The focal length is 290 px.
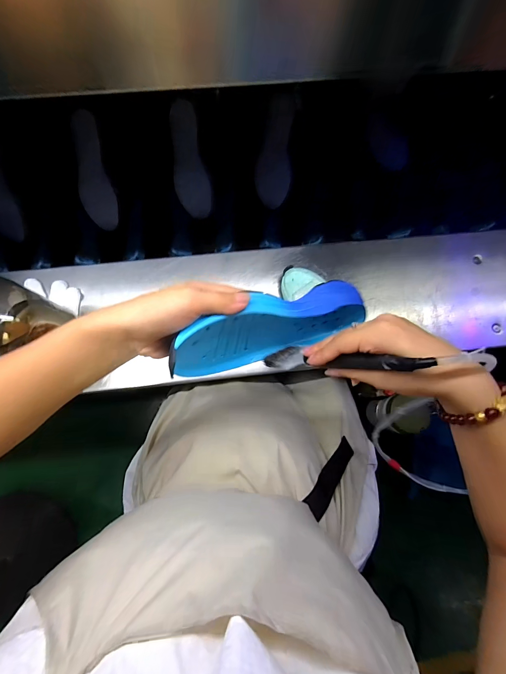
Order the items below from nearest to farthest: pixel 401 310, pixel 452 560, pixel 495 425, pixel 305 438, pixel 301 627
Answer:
pixel 301 627, pixel 495 425, pixel 305 438, pixel 401 310, pixel 452 560

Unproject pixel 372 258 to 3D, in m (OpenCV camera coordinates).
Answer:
(0.228, -0.150, 0.564)

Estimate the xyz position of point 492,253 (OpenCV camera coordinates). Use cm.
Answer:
(46.2, -16.2, 56.8)

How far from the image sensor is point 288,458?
1.270 feet

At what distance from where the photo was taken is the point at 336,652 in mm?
145

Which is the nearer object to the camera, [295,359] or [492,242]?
[295,359]

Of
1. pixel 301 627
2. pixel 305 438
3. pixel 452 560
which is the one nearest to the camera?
pixel 301 627

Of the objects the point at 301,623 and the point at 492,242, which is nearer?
the point at 301,623

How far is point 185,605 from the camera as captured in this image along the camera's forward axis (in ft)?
0.48

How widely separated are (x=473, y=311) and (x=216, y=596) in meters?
0.62

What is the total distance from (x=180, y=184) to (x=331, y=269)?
352 mm

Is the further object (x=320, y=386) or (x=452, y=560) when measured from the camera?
(x=452, y=560)

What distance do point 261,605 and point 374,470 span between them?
423mm

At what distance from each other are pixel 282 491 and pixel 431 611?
0.65 meters

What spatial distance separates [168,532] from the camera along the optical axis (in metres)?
0.21

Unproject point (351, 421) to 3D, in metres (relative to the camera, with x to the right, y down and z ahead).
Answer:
(0.175, 0.151, 0.524)

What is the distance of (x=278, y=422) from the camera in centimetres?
42.7

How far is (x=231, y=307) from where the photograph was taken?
24.8cm

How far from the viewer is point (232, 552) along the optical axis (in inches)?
7.28

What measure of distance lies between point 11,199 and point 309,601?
0.78 meters

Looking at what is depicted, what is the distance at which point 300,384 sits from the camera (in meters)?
0.57

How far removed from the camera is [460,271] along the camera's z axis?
57.1 centimetres

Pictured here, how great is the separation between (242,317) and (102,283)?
384mm
